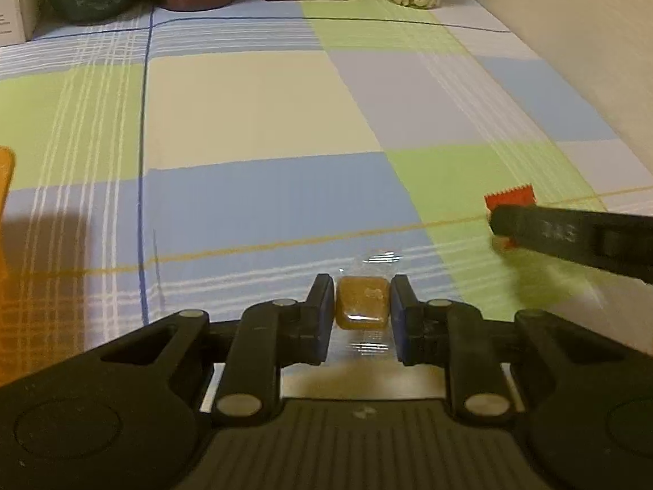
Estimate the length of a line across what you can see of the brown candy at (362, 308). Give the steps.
True span ~ 1.8 cm
Edge pixels: (362, 276), (362, 330)
Apparent span = 330 - 276 = 54 px
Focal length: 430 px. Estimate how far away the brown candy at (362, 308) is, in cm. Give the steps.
Distance = focal length * true span / apparent span = 430 * 1.8 / 54 = 14.3 cm
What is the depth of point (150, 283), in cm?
20.5
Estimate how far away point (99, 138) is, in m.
0.27
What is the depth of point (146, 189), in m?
0.25
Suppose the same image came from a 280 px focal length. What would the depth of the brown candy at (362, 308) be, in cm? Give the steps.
Distance = focal length * true span / apparent span = 280 * 1.8 / 54 = 9.3 cm
